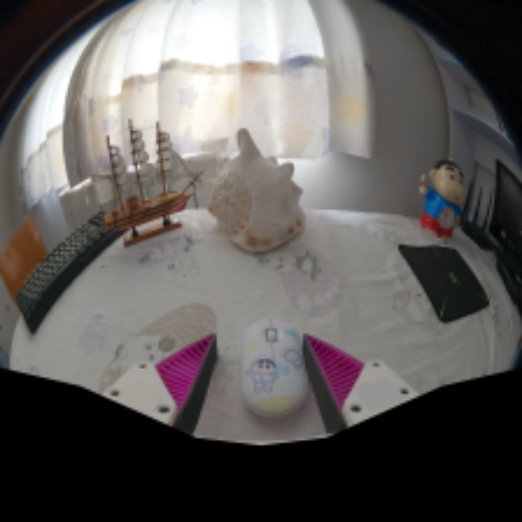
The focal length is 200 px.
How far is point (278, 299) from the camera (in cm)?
25.5
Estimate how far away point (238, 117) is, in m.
0.465
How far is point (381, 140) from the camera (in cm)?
53.2
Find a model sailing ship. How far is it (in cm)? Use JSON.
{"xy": [159, 199], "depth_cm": 35.0}
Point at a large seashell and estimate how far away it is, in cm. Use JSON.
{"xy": [255, 199], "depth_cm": 30.7}
